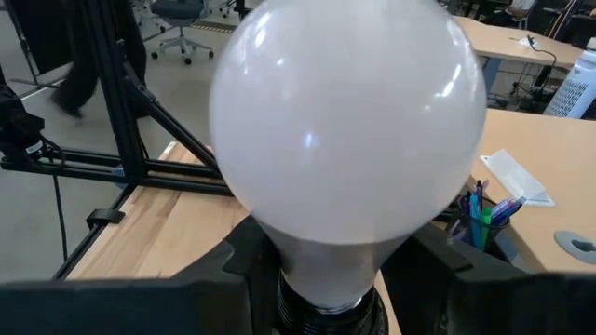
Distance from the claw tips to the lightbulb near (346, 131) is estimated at 6.3 cm.
